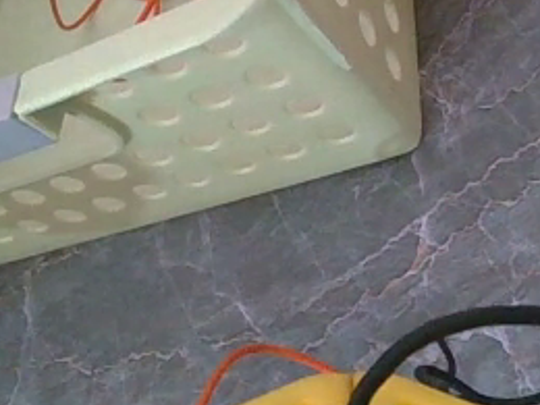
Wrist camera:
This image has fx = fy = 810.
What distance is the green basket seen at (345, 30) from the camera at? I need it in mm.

170 mm

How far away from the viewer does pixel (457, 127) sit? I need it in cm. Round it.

20 cm

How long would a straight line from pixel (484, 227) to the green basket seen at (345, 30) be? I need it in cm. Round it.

6 cm

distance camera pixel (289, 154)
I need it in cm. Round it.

21 cm

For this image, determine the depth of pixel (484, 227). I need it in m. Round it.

0.19 m

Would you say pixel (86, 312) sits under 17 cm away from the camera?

no

